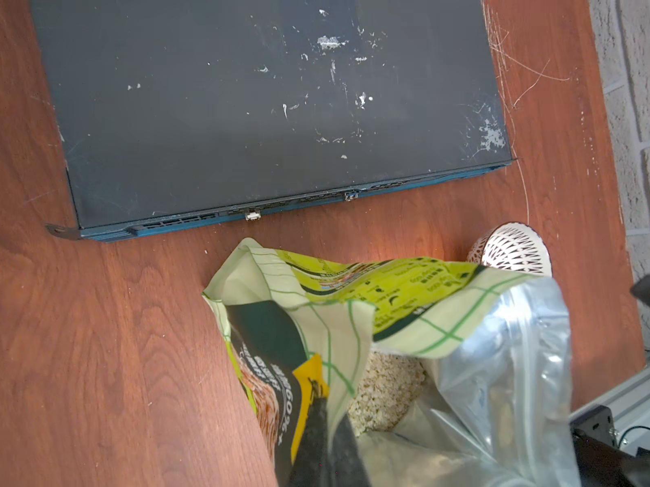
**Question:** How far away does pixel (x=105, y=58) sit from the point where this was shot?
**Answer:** Around 20.9cm.

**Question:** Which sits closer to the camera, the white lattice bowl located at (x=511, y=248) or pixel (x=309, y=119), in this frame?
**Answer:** Pixel (x=309, y=119).

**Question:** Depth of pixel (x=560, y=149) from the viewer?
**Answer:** Around 44.1cm.

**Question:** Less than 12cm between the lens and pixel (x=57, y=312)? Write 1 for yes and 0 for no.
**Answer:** 0

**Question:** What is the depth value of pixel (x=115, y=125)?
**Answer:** Around 20.7cm.

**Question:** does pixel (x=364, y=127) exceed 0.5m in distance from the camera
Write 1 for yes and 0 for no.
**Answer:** 0

